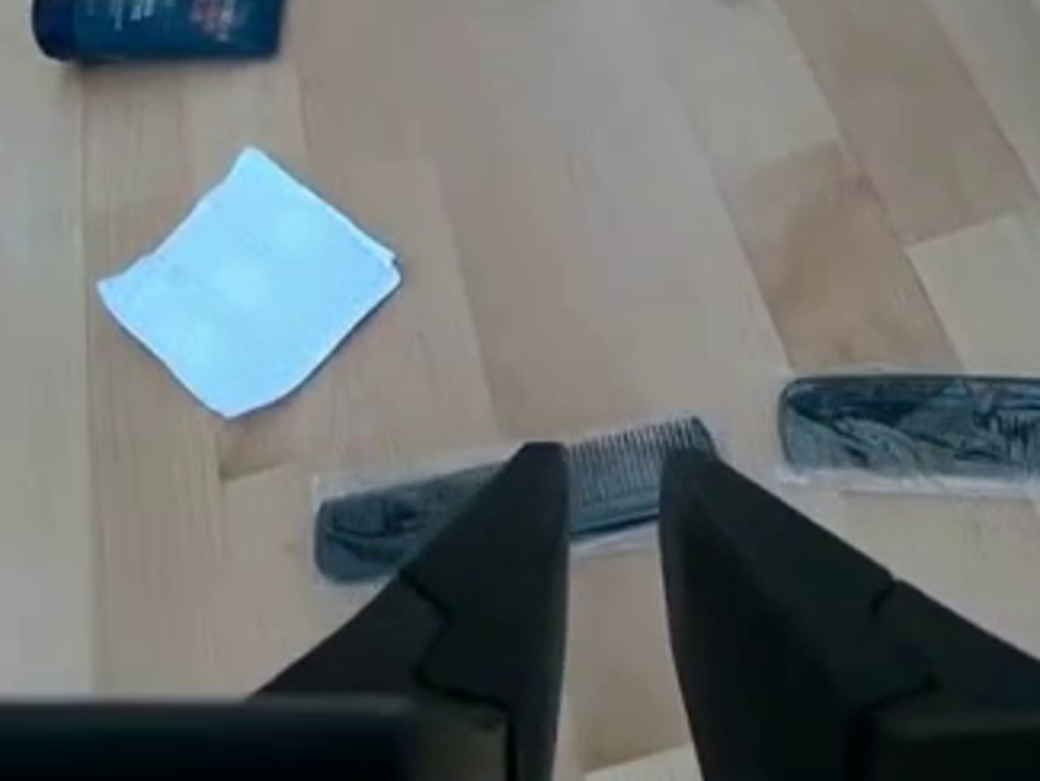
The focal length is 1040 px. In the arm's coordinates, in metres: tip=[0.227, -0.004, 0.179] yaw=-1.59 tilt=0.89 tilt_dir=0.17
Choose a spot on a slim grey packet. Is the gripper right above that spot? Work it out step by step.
Slim grey packet: at (616, 484)
Where the gripper would land: (729, 736)
Offset right in the image ≈ -0.028 m
Offset up in the image ≈ 0.072 m
Image right, in the arm's axes = (cos(yaw), sin(yaw)) = (cos(-1.59), sin(-1.59)) = (-0.019, -1.000)
Image up, in the arm's axes = (-sin(yaw), cos(yaw)) = (1.000, -0.019)
Move = offset right * image right + offset up * image up = -0.028 * (-0.019, -1.000) + 0.072 * (1.000, -0.019) = (0.073, 0.027) m
Target = tip + move = (0.227, -0.004) + (0.073, 0.027) = (0.300, 0.023) m
Distance to move = sqrt(0.073^2 + 0.027^2) = 0.078 m
Lined up (within 0.02 m)? 0.078 >= 0.02, so no
